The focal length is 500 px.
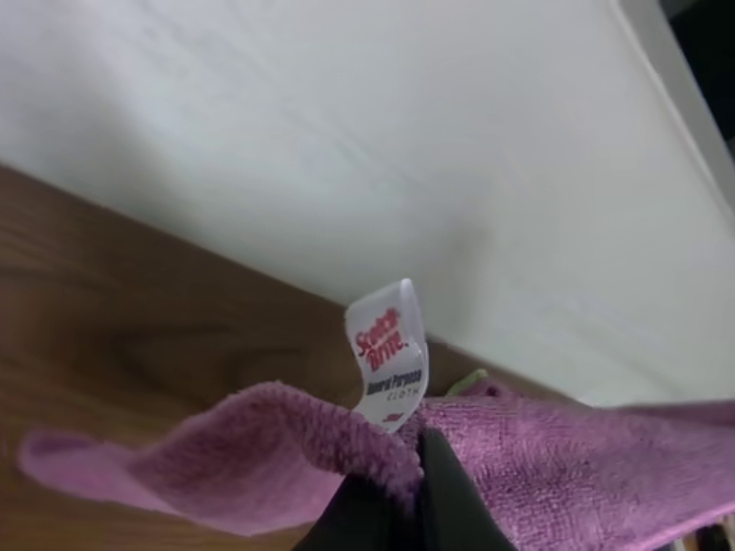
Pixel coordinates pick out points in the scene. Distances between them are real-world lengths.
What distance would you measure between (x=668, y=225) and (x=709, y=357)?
1.523 feet

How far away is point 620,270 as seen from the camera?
0.581 m

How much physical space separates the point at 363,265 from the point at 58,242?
0.272 m

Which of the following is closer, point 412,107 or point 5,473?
point 5,473

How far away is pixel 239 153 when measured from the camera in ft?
1.327

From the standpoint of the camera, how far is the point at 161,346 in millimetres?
388

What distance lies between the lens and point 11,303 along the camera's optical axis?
0.329 m

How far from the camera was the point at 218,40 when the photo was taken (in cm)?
33.0

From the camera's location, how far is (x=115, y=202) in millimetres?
420

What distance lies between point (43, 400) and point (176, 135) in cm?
20.3

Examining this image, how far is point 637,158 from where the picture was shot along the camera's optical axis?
43.1 cm

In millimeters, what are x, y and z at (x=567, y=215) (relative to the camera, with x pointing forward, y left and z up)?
(491, -203, 61)

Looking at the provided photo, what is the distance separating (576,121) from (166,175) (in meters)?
0.337

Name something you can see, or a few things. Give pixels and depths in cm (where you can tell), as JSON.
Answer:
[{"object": "white wall", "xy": [366, 153], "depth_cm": 41.3}, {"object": "cloth", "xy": [599, 458]}]

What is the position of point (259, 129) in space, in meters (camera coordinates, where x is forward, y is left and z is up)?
(0.387, 0.082, 0.112)

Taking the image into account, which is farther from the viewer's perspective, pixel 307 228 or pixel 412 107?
pixel 307 228

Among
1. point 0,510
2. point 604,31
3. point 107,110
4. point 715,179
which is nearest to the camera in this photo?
point 0,510

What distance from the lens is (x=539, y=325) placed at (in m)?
0.681
